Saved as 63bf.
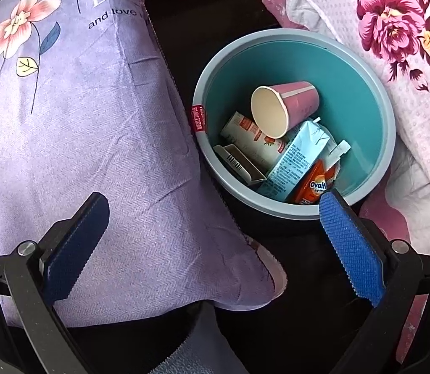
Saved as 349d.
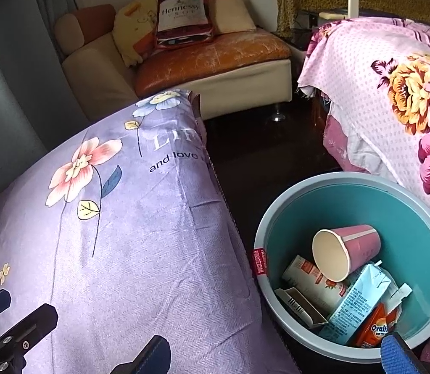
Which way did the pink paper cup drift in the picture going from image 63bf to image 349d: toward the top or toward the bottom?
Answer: toward the bottom
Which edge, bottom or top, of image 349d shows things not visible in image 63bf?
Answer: top
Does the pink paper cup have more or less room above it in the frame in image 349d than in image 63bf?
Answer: more
